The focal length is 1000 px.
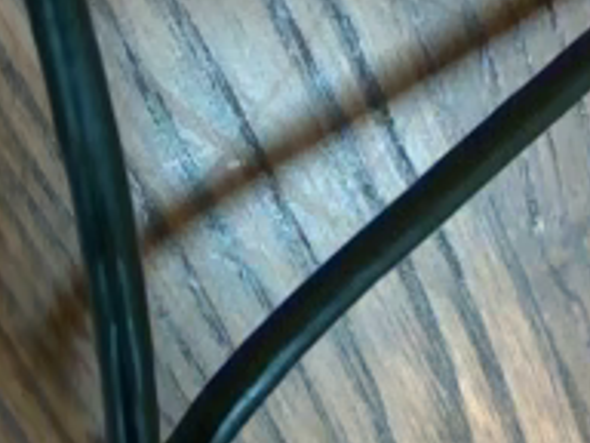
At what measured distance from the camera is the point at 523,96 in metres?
0.117

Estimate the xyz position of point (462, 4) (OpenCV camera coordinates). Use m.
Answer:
(0.018, -0.024, 0.112)

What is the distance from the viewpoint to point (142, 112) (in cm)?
10.3

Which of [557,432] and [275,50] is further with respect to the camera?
[557,432]

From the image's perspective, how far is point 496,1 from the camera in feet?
0.373

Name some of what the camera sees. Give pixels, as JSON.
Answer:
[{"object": "thin black cable", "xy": [81, 136]}]

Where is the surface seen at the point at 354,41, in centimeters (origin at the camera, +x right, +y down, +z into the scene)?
(0.6, -1.9, 10.9)

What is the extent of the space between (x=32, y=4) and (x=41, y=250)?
0.085 feet

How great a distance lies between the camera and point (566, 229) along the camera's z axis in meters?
0.125

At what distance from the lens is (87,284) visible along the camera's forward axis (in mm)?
103

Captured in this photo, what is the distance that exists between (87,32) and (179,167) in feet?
0.058

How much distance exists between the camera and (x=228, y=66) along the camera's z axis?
105mm

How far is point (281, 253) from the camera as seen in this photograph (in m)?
0.113

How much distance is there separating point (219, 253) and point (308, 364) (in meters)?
0.018

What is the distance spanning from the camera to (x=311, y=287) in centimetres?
11.3

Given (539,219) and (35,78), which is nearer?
(35,78)
